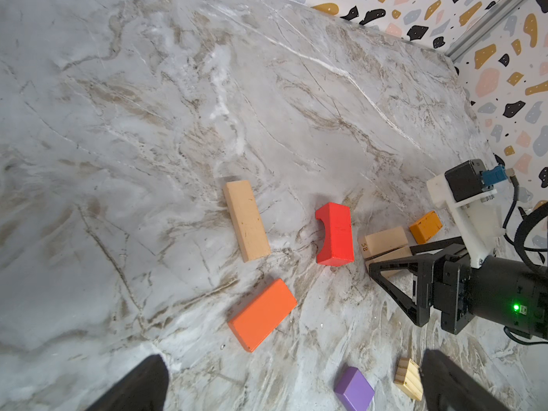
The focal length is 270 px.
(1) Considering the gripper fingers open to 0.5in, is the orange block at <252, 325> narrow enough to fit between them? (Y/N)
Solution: N
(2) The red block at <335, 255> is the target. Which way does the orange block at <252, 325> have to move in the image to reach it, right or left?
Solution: right
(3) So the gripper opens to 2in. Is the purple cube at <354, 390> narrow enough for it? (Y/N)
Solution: Y
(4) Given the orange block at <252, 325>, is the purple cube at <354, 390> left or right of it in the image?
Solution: right
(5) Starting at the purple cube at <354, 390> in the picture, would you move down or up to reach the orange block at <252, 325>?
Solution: up
